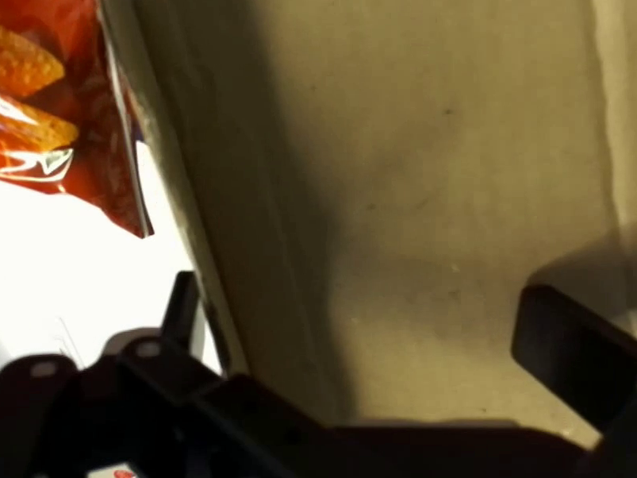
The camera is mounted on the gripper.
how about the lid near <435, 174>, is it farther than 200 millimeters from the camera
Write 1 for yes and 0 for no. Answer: 0
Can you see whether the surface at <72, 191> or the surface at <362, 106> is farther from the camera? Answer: The surface at <72, 191>
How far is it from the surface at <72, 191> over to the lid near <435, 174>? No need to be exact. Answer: 139 millimeters
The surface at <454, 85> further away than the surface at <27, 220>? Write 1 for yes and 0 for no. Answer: 0
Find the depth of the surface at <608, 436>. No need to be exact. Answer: 91 millimeters
